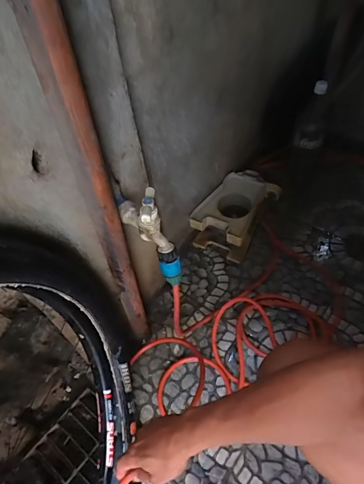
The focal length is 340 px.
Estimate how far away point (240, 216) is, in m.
0.964
